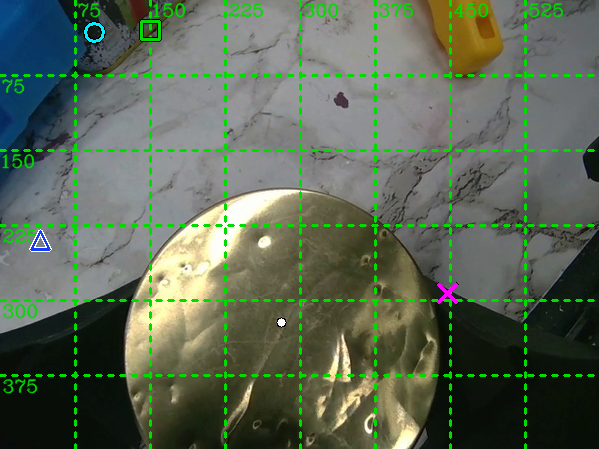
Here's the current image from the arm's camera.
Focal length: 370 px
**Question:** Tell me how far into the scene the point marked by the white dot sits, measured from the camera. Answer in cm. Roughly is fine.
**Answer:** 9

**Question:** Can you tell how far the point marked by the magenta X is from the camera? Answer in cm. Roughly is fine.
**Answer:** 11

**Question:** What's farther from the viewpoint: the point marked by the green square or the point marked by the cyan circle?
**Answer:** point marked by the green square

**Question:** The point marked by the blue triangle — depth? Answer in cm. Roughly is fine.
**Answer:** 16

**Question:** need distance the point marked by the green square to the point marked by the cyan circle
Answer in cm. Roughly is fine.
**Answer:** 4

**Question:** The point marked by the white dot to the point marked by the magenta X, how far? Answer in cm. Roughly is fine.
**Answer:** 5

